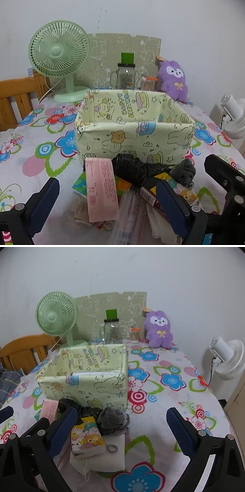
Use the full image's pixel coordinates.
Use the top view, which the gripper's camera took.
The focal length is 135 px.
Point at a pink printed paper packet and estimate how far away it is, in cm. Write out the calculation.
Position in the image: (102, 187)
Endpoints: (86, 190), (116, 187)
Span in pixels = √((116 − 86)² + (190 − 187)²) = 30 px
Real span ≈ 4.0 cm
Distance from the camera = focal length × real span / span in pixels = 135 × 4.0 / 30 = 18.0 cm
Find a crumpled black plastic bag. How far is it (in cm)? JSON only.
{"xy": [133, 167], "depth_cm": 19.5}
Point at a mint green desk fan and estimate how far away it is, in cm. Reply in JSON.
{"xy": [59, 53], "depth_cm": 34.6}
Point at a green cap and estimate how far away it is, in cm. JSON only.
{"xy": [127, 58], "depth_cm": 44.8}
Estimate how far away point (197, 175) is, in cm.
22.7
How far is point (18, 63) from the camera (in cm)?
52.4
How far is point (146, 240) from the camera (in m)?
0.14
